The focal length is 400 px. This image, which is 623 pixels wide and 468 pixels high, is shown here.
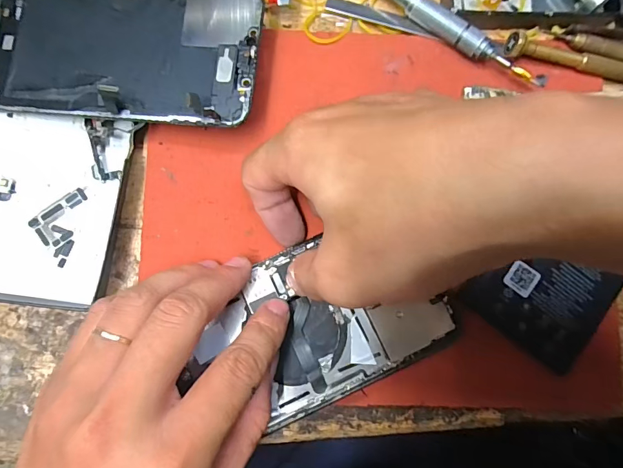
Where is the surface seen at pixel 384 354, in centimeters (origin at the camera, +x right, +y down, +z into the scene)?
(3.6, 6.2, 20.7)

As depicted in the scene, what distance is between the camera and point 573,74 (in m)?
0.242

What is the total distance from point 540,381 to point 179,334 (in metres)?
0.185

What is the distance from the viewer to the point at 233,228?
0.214m

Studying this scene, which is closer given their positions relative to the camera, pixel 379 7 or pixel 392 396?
pixel 392 396

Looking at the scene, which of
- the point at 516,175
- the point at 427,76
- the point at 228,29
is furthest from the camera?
the point at 427,76

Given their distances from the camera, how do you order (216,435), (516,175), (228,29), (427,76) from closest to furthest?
(516,175)
(216,435)
(228,29)
(427,76)

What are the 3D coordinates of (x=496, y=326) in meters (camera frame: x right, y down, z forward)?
(0.095, 0.048, 0.214)

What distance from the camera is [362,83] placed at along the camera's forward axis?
0.753 feet

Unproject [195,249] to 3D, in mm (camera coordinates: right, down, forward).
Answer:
(-62, 9, 210)

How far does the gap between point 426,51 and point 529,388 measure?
19.2 cm

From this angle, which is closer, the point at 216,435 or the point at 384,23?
the point at 216,435

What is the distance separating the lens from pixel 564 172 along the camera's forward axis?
9.5cm

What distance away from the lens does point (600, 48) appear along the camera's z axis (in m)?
0.238

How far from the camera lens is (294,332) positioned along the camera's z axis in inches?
8.12

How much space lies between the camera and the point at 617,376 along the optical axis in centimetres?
22.2

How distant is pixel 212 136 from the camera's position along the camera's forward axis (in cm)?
22.0

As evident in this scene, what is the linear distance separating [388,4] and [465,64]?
0.189 ft

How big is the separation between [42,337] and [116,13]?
174 millimetres

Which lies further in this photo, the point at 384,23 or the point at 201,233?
the point at 384,23

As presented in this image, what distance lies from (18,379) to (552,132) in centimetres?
25.2

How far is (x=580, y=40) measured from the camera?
23.8cm

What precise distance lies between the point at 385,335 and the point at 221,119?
5.35 inches
